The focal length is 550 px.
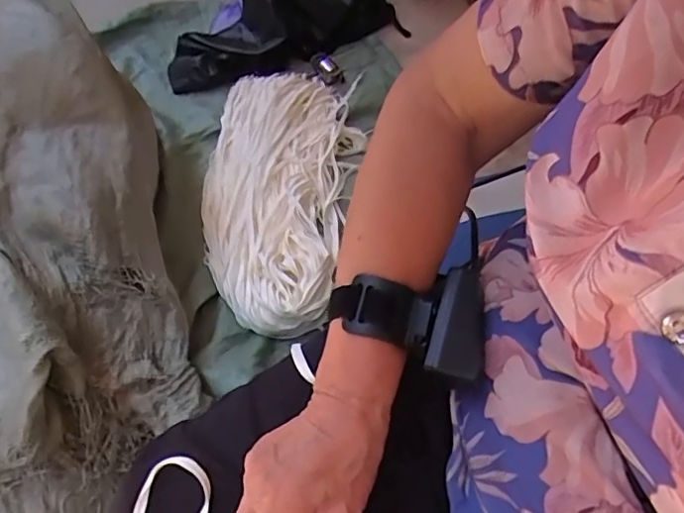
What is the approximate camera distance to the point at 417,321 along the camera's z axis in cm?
33.4

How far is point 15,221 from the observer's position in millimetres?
665

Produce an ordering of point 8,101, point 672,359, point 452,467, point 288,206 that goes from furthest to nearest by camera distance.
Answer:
point 288,206 > point 8,101 > point 452,467 > point 672,359

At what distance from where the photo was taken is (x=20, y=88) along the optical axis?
2.259 feet

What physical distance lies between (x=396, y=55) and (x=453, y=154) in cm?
90.8

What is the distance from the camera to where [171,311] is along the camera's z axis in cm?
70.3

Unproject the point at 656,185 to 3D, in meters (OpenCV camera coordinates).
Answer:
(0.129, -0.029, 0.227)

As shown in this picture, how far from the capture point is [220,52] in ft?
3.710

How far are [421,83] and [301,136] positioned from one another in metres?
0.663

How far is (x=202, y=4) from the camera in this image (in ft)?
4.094

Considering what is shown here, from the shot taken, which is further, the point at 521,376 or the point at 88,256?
the point at 88,256

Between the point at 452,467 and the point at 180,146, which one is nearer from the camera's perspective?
the point at 452,467

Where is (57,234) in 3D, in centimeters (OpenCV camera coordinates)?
(-35.4, -2.8, 68.4)

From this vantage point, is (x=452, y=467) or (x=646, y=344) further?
(x=452, y=467)

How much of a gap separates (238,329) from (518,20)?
2.027 ft

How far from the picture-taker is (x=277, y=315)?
2.481 ft

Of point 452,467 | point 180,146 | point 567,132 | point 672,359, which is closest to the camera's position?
point 672,359

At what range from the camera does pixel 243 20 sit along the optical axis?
1.172m

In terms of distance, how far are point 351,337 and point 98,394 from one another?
423mm

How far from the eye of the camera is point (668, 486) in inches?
8.92

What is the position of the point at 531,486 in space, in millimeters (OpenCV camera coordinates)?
(104, 127, 302)

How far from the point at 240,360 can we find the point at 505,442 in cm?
49.8

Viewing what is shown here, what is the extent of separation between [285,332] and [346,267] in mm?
475
